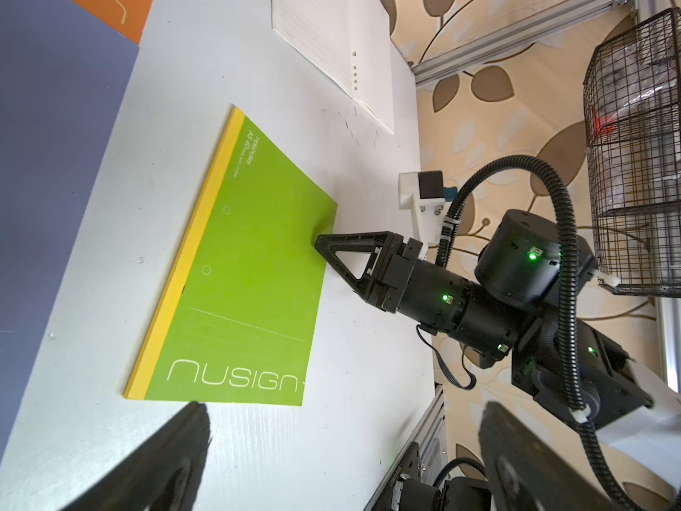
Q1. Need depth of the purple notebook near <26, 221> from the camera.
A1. 13.9 cm

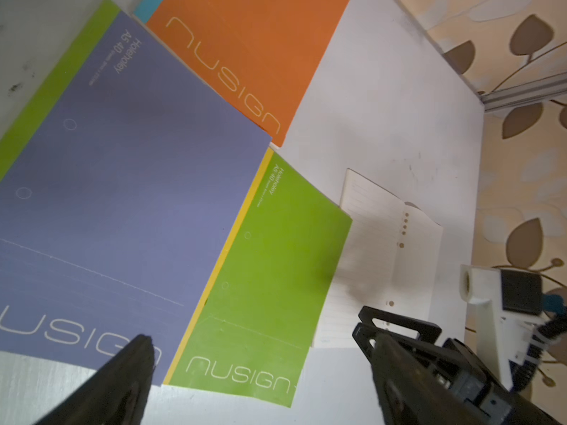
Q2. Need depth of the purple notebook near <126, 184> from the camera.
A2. 16.3 cm

